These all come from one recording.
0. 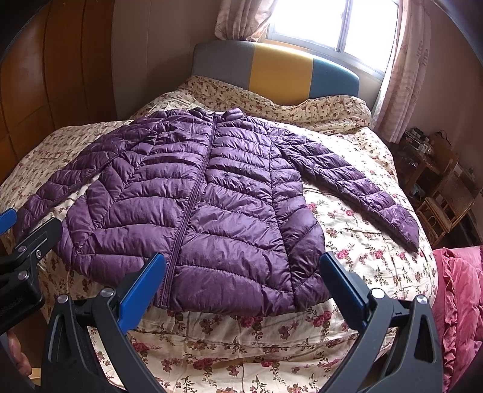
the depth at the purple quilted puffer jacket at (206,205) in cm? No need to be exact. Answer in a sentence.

The camera is separated from the purple quilted puffer jacket at (206,205) by 32 centimeters.

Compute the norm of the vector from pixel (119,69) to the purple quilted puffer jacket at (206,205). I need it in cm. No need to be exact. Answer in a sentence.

Measured in 3D, the distance from pixel (119,69) to the purple quilted puffer jacket at (206,205) is 185 centimeters.

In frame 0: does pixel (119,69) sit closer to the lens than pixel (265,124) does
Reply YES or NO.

NO

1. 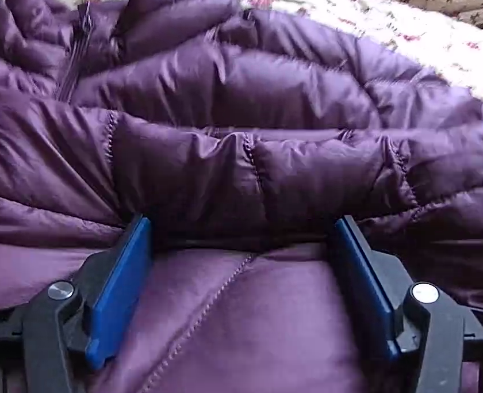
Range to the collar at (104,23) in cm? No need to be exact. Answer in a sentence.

The collar at (104,23) appears at a camera distance of 18 centimeters.

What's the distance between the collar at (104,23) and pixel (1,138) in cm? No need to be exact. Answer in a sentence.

The direct distance between the collar at (104,23) and pixel (1,138) works out to 11 centimeters.

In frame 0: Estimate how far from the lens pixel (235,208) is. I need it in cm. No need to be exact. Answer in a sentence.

From the lens, pixel (235,208) is about 33 centimeters away.

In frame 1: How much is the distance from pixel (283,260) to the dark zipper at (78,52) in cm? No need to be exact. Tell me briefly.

Straight-line distance, pixel (283,260) to the dark zipper at (78,52): 16 centimeters.

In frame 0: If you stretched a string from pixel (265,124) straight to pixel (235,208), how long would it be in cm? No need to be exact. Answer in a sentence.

Pixel (265,124) and pixel (235,208) are 38 centimeters apart.

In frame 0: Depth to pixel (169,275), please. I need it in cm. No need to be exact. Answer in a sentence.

Looking through the camera, pixel (169,275) is about 21 centimeters away.

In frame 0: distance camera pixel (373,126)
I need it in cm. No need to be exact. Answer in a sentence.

Along the camera's viewing axis, pixel (373,126) is 108 centimeters out.

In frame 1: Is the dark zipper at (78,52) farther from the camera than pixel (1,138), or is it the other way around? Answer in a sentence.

Ranking the dark zipper at (78,52) and pixel (1,138) by depth, the farther comes out as the dark zipper at (78,52).

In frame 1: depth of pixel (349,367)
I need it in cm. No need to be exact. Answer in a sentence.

Measured from the camera, pixel (349,367) is 8 centimeters away.

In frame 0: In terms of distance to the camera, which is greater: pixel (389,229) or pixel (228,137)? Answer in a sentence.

Out of pixel (389,229) and pixel (228,137), the one further from the camera is pixel (228,137).

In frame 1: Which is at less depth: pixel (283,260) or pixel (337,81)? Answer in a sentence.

Looking at pixel (283,260) and pixel (337,81), the camera sits closer to pixel (283,260).

